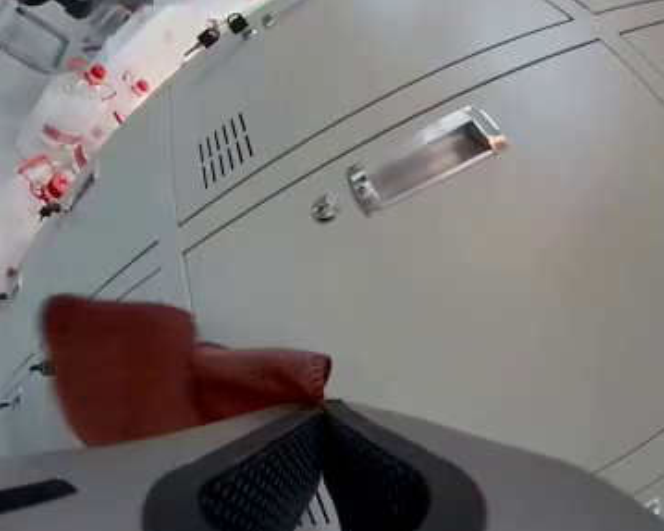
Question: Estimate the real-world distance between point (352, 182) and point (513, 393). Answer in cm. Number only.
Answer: 16.8

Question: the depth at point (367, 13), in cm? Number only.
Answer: 22.7

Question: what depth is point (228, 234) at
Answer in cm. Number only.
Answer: 22.5

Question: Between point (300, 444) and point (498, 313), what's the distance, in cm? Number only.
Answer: 12.4

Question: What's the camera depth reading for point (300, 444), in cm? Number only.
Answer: 9.2

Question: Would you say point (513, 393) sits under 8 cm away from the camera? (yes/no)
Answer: No

